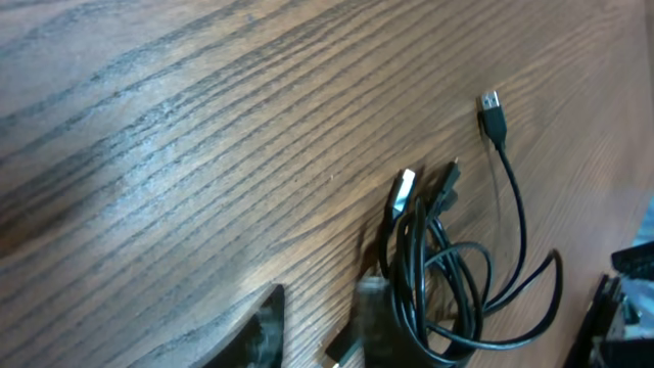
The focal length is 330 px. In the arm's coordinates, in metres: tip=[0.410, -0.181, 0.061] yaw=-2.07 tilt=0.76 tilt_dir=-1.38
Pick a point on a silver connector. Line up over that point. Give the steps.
Silver connector: at (488, 98)
Spot straight below the gripper: (235, 257)
Gap right in the picture ≈ 0.219 m
Gap up in the picture ≈ 0.107 m
Picture right, in the arm's axes = (cos(yaw), sin(yaw)) = (cos(-2.07), sin(-2.07)) = (-0.479, -0.878)
Picture up, in the arm's axes = (-sin(yaw), cos(yaw)) = (0.878, -0.479)
Move = gap right * picture right + gap up * picture up = 0.219 * (-0.479, -0.878) + 0.107 * (0.878, -0.479) = (-0.011, -0.244) m
New position = tip + move = (0.410, -0.181) + (-0.011, -0.244) = (0.399, -0.425) m
Distance to move = sqrt((-0.011)^2 + (-0.244)^2) = 0.244 m
Lined up before moving (within 0.02 m)? 0.244 >= 0.02, so no
